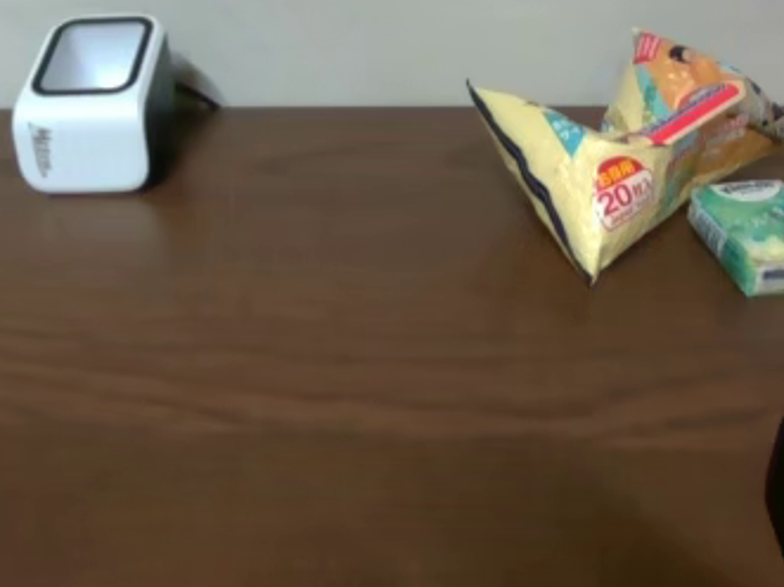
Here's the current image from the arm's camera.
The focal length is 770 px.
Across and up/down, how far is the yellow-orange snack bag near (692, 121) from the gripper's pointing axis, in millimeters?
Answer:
186 to the right, 57 down
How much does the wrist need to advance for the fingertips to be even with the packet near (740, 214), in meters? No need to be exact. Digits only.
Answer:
0.30
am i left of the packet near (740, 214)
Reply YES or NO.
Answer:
YES
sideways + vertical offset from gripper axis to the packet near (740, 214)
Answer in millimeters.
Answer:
203 to the right, 95 down
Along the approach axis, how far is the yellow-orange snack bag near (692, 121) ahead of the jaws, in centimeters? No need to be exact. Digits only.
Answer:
35
